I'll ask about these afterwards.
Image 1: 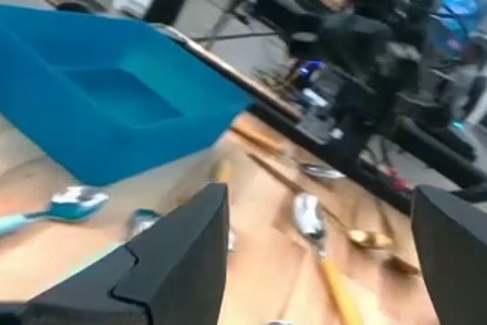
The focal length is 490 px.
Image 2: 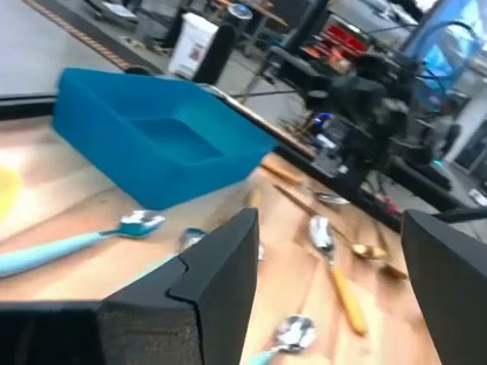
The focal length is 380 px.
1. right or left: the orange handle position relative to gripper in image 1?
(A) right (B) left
A
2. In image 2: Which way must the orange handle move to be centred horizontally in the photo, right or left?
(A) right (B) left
B
